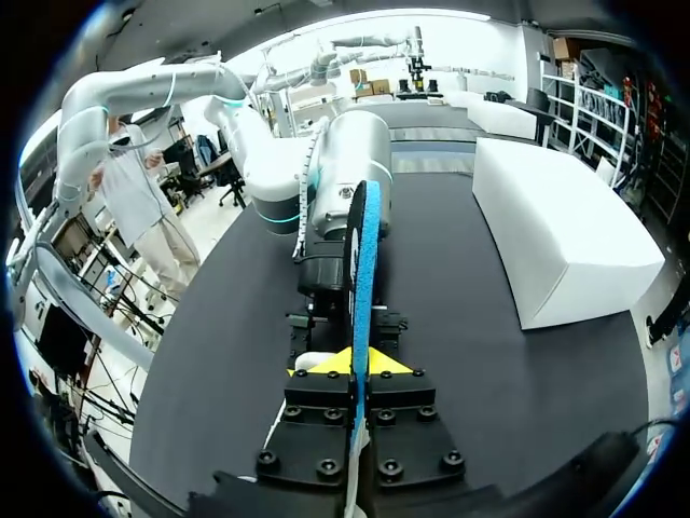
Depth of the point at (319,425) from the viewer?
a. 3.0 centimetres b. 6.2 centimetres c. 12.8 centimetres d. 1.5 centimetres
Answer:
b. 6.2 centimetres
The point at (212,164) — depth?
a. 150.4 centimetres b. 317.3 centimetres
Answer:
a. 150.4 centimetres
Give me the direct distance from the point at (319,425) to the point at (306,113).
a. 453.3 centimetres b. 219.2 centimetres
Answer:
a. 453.3 centimetres
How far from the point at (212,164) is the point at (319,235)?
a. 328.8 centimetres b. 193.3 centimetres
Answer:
b. 193.3 centimetres
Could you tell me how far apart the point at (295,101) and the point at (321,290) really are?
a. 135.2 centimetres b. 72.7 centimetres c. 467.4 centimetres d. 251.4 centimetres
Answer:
c. 467.4 centimetres
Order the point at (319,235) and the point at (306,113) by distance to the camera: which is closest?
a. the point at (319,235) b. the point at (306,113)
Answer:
a. the point at (319,235)
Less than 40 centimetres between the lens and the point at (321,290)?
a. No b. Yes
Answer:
b. Yes
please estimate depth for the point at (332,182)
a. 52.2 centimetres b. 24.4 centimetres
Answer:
b. 24.4 centimetres
